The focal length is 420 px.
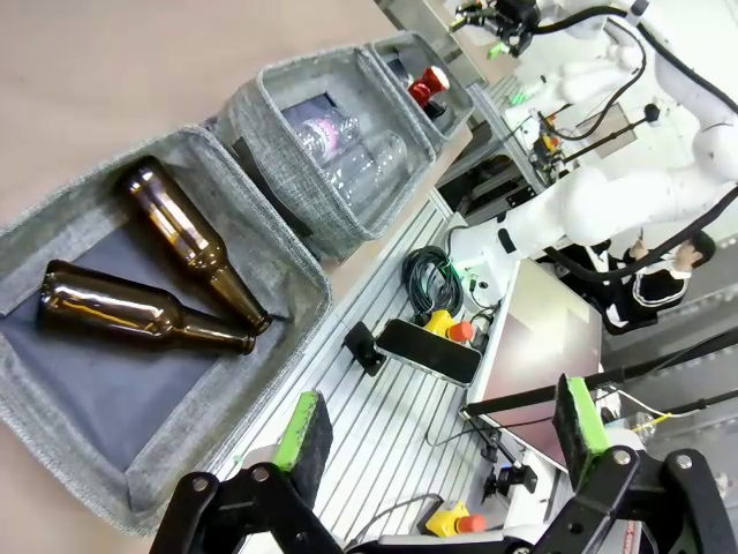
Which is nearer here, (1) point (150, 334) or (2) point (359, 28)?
(1) point (150, 334)

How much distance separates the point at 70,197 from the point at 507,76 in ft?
7.95

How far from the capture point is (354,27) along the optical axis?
782 mm

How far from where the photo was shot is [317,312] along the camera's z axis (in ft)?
1.30

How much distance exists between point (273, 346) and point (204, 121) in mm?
275

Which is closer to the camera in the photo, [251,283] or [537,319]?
[251,283]

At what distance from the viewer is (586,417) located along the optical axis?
10.5 centimetres

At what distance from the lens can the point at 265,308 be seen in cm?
41.7

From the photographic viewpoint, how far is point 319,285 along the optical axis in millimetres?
399

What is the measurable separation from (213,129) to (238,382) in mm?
280

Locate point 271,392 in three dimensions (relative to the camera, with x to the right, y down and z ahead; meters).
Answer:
(-0.076, 0.085, 0.312)

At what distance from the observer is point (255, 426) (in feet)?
1.69

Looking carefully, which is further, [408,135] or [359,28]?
[359,28]

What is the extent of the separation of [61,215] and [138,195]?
0.237 feet

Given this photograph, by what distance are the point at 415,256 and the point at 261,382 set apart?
0.56 meters

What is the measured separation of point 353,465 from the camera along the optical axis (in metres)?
0.60

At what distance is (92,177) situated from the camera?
0.26m

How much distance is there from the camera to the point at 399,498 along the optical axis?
25.14 inches

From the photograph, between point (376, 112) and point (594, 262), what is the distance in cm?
174.5

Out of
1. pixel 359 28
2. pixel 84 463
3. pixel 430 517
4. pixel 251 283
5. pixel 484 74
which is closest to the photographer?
pixel 84 463

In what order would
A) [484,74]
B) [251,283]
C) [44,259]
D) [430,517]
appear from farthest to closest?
[484,74], [430,517], [251,283], [44,259]

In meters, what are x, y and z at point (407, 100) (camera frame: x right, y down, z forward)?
(0.063, -0.300, 0.644)

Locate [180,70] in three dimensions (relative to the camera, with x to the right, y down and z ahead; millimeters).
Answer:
(-235, -264, 438)
